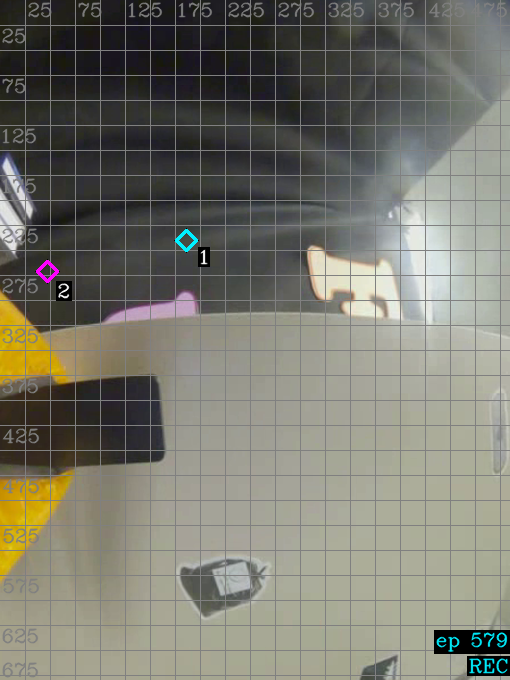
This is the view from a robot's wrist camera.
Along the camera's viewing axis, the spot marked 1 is 37.8 in out.
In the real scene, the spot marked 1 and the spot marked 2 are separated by 17.7 in, point to point.
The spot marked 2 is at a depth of 34.2 in.
